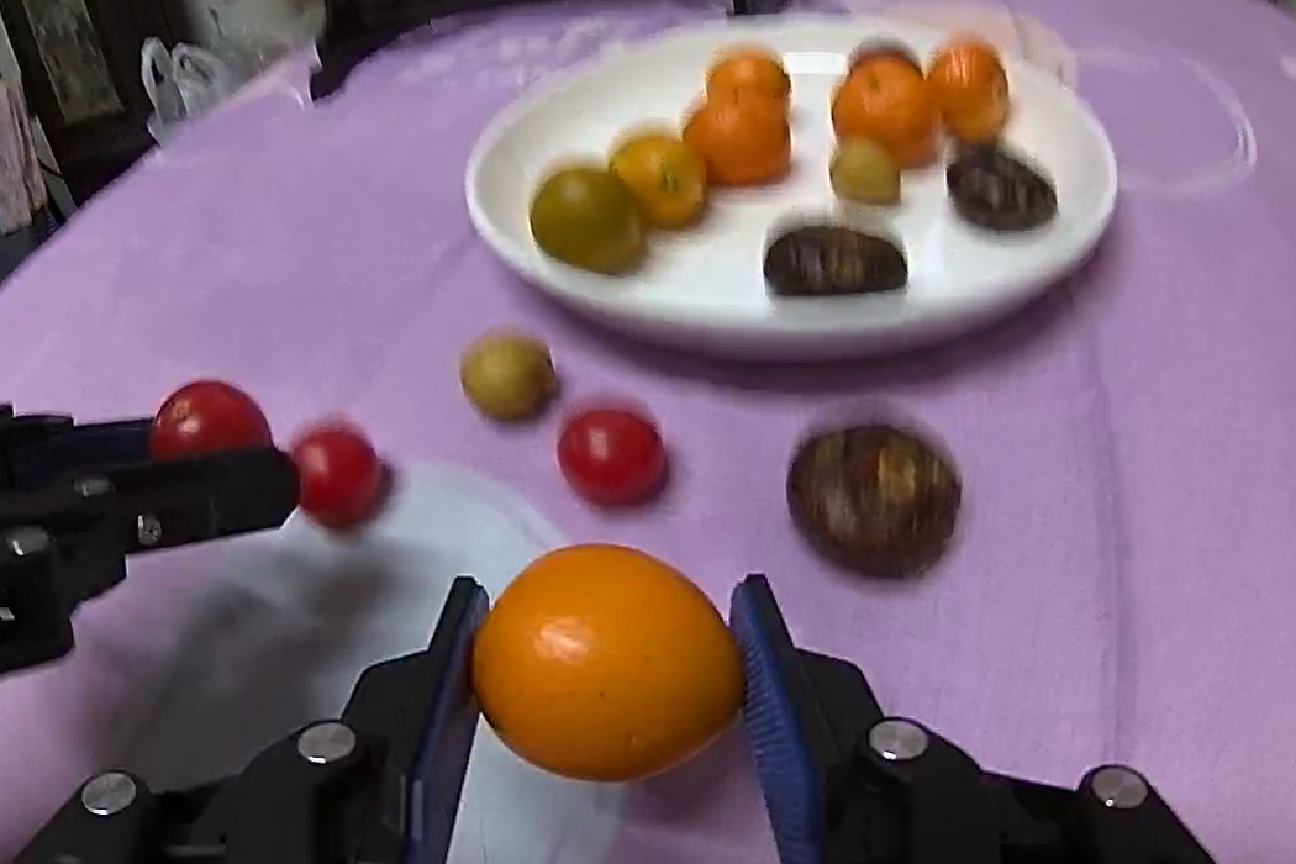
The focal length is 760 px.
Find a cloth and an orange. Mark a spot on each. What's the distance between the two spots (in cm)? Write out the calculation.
Cloth: pixel (1241, 586), depth ≈ 13.5 cm
Orange: pixel (606, 662), depth ≈ 9.7 cm
Offset in the image plane ≈ 15.5 cm
Depth offset = 13.5 - 9.7 = 3.8 cm
Distance = √(offset in the image plane² + depth offset²) = √(15.5² + 3.8²) = 16.0 cm
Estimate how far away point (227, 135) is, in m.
0.502
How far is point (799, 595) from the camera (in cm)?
17.3
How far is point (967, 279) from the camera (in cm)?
23.3
